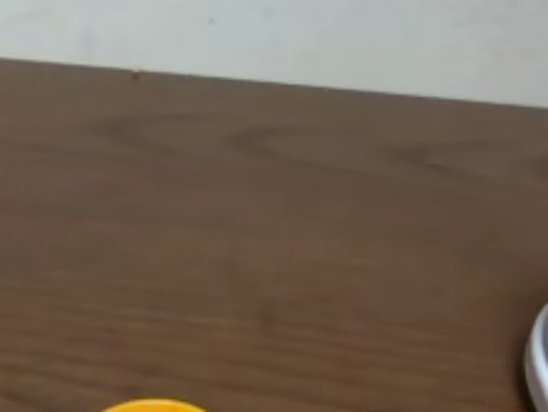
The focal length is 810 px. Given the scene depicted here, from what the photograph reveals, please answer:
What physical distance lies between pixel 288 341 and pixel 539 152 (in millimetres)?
289

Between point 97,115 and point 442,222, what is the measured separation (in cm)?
23.5

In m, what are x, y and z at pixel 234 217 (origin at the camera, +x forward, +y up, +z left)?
(0.454, -0.006, 0.023)

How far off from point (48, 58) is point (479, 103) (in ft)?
1.095

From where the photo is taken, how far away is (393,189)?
1.650 feet

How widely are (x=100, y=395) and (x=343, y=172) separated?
0.242 m

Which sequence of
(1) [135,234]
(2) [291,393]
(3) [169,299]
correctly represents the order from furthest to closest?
(1) [135,234]
(3) [169,299]
(2) [291,393]

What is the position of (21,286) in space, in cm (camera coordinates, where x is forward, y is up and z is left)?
(37.6, -3.9, 12.1)

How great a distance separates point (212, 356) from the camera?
1.164ft

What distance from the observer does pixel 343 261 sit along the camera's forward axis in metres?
0.430

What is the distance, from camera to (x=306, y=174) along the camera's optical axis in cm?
50.4

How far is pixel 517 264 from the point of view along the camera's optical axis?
45.0 centimetres

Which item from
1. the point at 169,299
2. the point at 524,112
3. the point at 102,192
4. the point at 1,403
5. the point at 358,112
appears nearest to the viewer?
the point at 1,403

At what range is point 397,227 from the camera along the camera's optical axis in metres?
0.467

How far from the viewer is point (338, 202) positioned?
0.482 m

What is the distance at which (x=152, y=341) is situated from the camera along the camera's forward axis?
0.357 m

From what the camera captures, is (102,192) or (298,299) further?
(102,192)

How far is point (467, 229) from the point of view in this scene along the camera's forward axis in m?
0.477

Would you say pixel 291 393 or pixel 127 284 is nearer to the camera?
pixel 291 393

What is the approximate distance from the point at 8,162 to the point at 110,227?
0.091 metres

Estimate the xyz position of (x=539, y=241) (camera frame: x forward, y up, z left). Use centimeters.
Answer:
(47.4, -2.1, -15.1)

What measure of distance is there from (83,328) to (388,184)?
8.96 inches

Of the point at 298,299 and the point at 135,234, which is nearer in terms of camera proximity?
the point at 298,299
